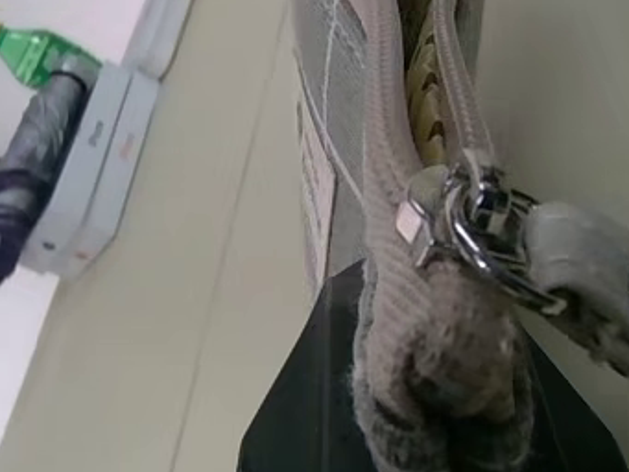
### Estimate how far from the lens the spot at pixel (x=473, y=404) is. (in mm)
About 58 millimeters.

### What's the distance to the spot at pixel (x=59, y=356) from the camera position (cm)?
About 57.2 centimeters.

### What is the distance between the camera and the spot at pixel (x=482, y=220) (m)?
About 0.060 meters.

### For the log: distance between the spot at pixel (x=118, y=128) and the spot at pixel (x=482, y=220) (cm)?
About 59.2 centimeters.

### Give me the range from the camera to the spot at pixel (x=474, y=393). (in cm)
About 5.8 centimeters.

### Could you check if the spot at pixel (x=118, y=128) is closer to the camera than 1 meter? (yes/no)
Yes.

